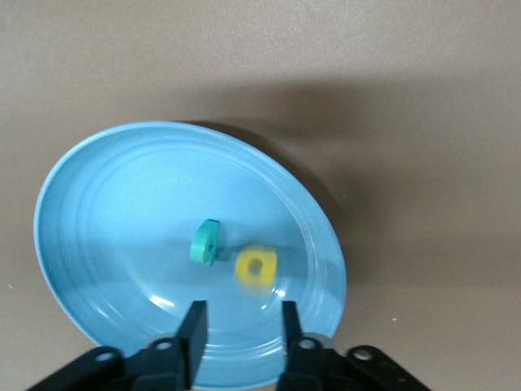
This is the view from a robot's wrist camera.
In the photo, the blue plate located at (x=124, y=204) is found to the left of the gripper.
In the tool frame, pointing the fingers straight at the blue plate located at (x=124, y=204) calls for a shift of 78 millimetres left and 56 millimetres up.
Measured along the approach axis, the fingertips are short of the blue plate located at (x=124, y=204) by 41 millimetres.
